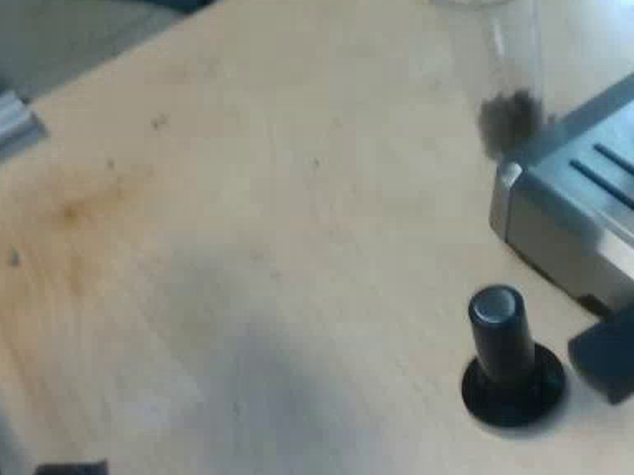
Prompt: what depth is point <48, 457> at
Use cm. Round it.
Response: 53 centimeters.

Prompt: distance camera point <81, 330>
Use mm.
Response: 592 millimeters.

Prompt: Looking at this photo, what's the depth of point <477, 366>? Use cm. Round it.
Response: 48 centimeters.

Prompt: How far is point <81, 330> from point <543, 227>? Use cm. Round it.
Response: 27 centimeters.

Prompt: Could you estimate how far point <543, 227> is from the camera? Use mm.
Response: 489 millimeters.

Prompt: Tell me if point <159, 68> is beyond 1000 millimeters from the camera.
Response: No.

